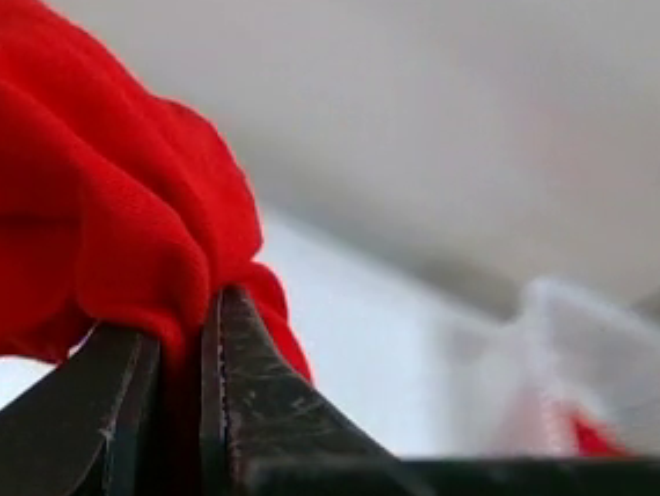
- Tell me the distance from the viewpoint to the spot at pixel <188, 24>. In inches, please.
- 28.3 inches
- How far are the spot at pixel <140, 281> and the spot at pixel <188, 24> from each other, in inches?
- 24.8 inches
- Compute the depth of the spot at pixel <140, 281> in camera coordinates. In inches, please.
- 4.9 inches
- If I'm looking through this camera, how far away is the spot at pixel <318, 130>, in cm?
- 82.3 centimetres
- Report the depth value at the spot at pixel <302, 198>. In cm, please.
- 88.3 centimetres
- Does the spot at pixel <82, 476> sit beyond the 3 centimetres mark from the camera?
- Yep
